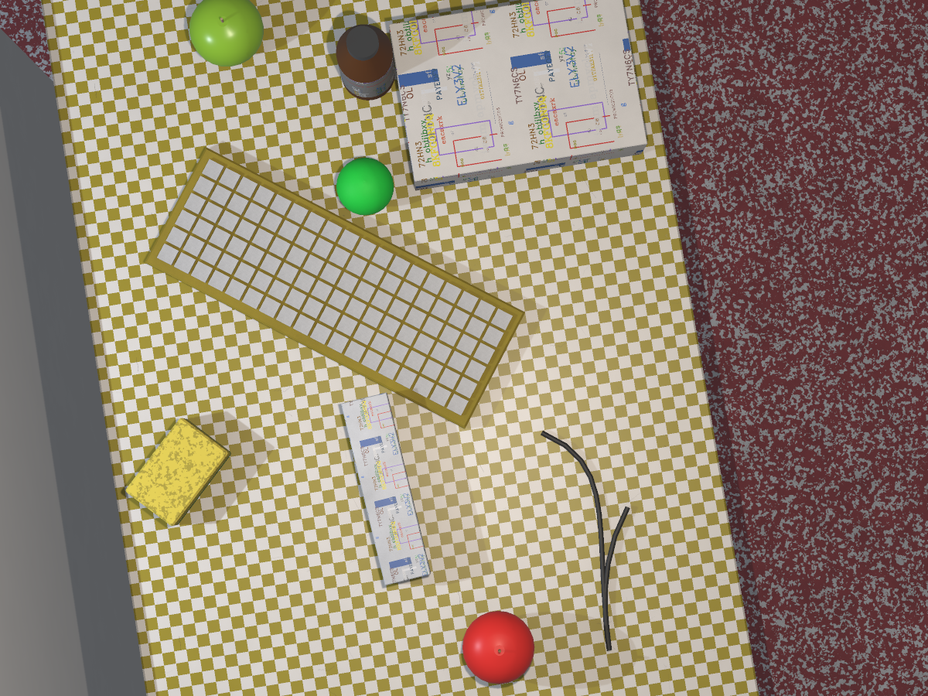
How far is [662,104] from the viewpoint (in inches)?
111.18

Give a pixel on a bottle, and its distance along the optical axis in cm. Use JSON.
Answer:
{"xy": [366, 62], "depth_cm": 179.3}

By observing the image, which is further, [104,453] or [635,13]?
[104,453]

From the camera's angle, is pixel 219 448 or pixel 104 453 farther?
pixel 104 453

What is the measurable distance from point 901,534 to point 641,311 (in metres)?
1.042

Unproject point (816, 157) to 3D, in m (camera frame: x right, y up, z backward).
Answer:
(0.521, 0.282, -2.821)

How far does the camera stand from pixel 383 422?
1858 millimetres

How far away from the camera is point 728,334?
2.802 metres

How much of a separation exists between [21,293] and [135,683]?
633 mm

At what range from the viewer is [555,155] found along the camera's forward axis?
185.2 centimetres

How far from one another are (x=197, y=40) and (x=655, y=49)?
1.118m

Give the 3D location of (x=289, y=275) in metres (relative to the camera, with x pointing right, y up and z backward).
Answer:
(-0.173, 0.072, -1.886)

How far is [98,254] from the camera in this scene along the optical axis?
1.902 m

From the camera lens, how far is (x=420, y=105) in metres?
1.853

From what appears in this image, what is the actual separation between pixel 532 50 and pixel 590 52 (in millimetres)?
57

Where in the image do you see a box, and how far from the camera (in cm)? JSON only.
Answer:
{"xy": [516, 90], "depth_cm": 185.5}

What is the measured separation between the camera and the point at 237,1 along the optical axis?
1861 mm

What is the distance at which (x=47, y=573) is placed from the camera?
7.131ft
